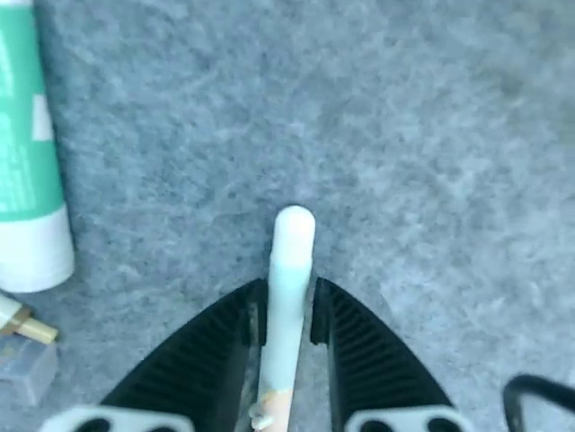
Q: How far away does the green-and-white tube @ x=28, y=162 sit from the point where this was shot?
A: About 9.5cm.
Q: Tell me: point x=515, y=397 or the white pen @ x=293, y=253, which is nearer the camera?
A: It's the white pen @ x=293, y=253.
Q: Need the farther of point x=488, y=171 and point x=537, y=315 from the camera.
A: I'd go with point x=537, y=315.
Q: Tell me how far into the scene point x=369, y=21 sits, measured from the camera.
A: Approximately 9.3cm.
Q: How much distance separates the camera from point x=303, y=220?
A: The depth is 11.2cm.
Q: From where this photo was taken, how far away is point x=358, y=335?
A: The camera is 10.1cm from point x=358, y=335.
Q: In three-dimensional space, how far apart are the green-and-white tube @ x=28, y=162 and the white pen @ x=293, y=253?
A: That's roughly 6.9cm.
Q: Can you tell how far point x=244, y=129 is from the camera?
A: 10.5cm from the camera.
